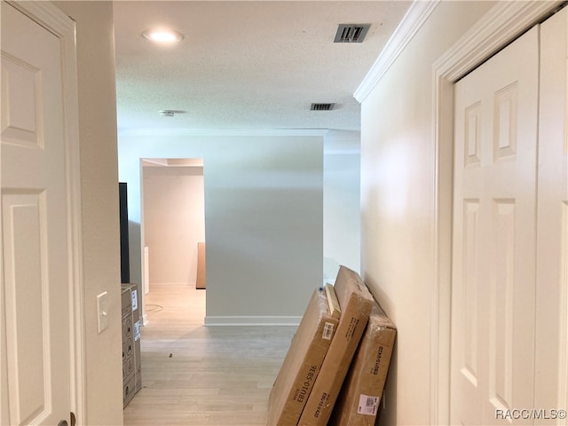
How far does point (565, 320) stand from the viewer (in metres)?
0.79

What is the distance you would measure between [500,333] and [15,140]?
1.40m

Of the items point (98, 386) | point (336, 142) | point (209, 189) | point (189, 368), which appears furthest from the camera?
point (336, 142)

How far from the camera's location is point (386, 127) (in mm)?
2152

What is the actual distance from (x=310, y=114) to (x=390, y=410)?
8.63 feet

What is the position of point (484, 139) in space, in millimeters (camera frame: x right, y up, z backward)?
(634, 232, -1131)

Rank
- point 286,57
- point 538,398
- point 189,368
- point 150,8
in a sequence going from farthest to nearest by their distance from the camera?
point 189,368
point 286,57
point 150,8
point 538,398

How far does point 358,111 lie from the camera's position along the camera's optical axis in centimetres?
343

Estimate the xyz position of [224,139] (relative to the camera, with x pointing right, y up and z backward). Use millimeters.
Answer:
(-759, 927, -4523)

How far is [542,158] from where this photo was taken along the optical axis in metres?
0.86

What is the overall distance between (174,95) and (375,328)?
7.48 feet

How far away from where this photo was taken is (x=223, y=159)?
4531 mm

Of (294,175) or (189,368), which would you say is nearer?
(189,368)

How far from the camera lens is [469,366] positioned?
1.24m

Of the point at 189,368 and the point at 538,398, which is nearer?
the point at 538,398

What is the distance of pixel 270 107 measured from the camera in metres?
3.29

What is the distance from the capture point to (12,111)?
861 millimetres

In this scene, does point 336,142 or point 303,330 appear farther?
point 336,142

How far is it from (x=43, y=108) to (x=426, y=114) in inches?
53.6

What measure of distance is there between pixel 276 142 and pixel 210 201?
1.13 m

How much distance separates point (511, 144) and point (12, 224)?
131 cm

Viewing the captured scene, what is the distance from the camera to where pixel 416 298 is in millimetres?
1627

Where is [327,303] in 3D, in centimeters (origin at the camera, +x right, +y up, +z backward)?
(29, -60, -238)
